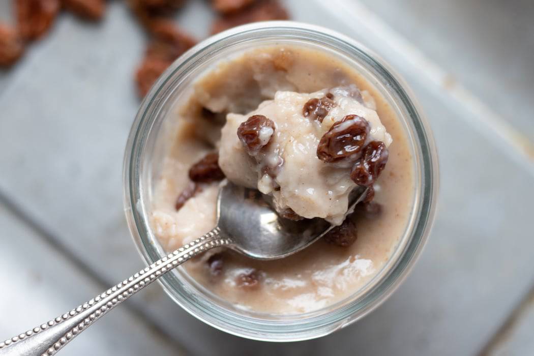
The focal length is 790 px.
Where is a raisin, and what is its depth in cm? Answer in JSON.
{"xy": [343, 139], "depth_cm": 18.6}
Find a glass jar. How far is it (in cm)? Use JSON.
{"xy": [158, 141], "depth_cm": 22.5}
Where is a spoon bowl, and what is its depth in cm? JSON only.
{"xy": [267, 223], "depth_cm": 20.8}
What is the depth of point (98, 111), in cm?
25.8
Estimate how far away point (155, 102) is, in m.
0.216
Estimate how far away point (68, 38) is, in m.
0.262
